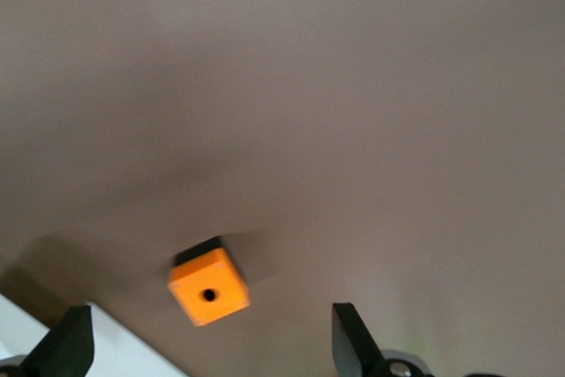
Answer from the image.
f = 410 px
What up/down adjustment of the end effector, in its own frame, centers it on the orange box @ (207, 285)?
Down by 135 mm.

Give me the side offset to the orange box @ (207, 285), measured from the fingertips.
Left by 26 mm.

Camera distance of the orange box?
511 mm.

